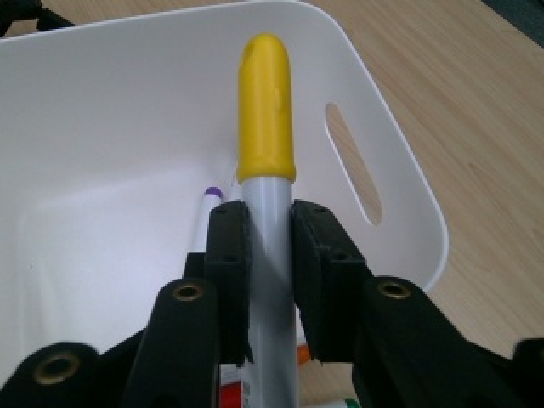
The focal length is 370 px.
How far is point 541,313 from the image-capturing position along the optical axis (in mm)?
305

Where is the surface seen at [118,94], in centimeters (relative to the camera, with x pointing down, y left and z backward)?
(-7.2, 10.1, -23.4)

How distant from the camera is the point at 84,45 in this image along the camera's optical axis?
19.8 centimetres

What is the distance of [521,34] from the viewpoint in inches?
17.29

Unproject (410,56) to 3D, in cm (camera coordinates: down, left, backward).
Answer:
(-15.7, -14.6, -40.8)

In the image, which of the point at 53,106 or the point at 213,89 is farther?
the point at 213,89

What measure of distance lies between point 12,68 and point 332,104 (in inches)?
10.59

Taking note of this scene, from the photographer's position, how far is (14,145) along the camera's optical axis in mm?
235

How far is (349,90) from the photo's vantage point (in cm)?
20.7

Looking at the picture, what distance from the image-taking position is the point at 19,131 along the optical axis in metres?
0.228

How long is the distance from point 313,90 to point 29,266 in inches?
9.64

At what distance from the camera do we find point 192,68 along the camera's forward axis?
236mm

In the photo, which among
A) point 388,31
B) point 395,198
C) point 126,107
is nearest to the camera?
point 395,198

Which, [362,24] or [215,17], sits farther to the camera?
[362,24]

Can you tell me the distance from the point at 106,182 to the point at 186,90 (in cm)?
10.7

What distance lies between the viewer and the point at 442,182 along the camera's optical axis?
1.135ft

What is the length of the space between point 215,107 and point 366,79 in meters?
0.122

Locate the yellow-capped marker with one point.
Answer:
(266, 102)
